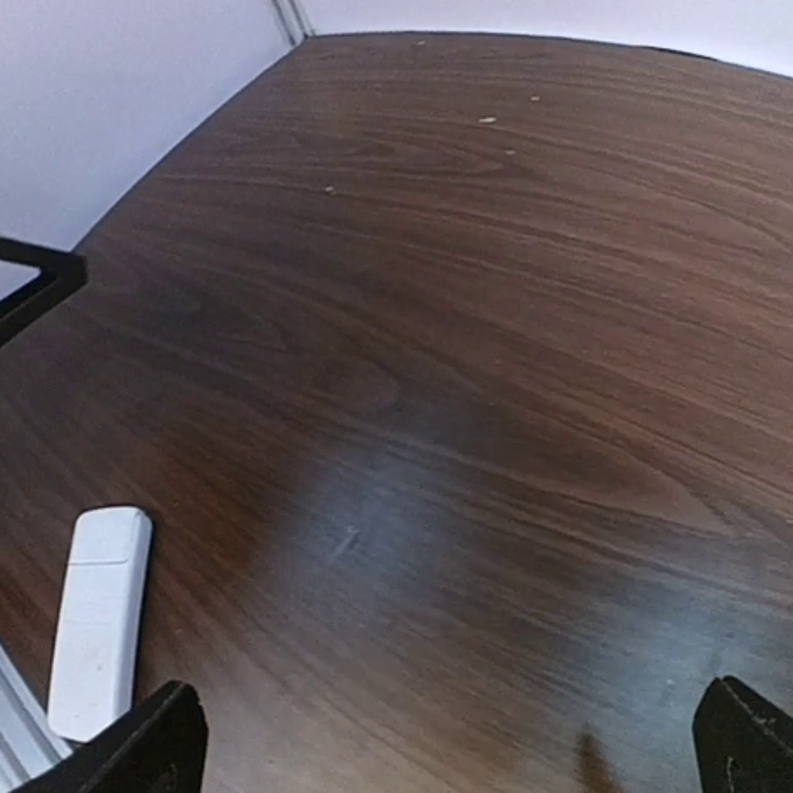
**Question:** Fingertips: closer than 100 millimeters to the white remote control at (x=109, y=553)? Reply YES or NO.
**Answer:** NO

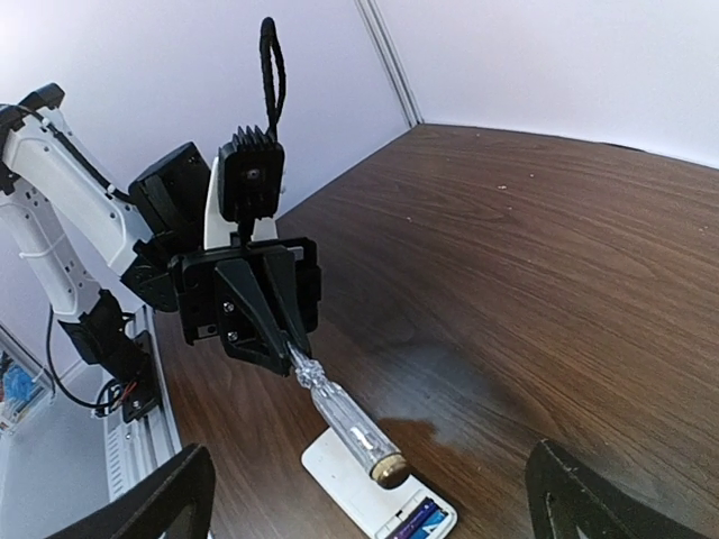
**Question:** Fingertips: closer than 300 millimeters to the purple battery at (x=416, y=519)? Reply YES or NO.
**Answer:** YES

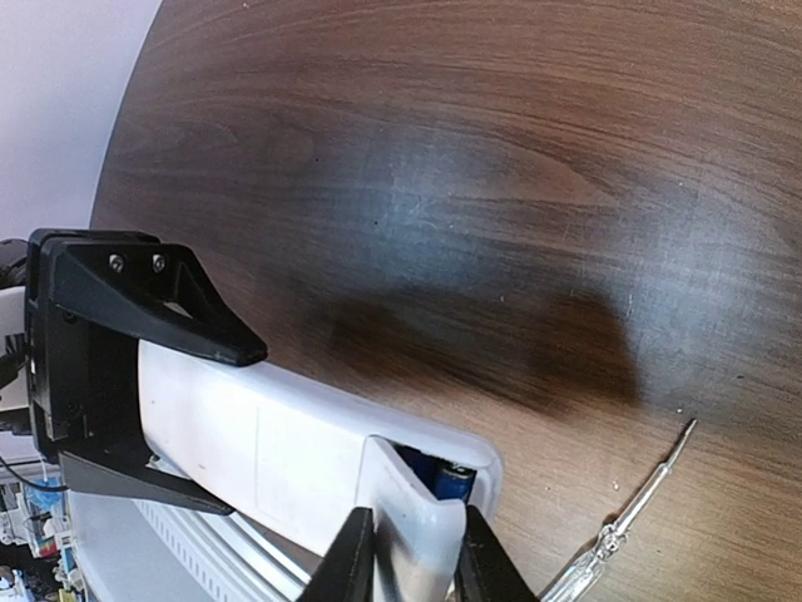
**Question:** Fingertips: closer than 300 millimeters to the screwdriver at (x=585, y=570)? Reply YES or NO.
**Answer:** YES

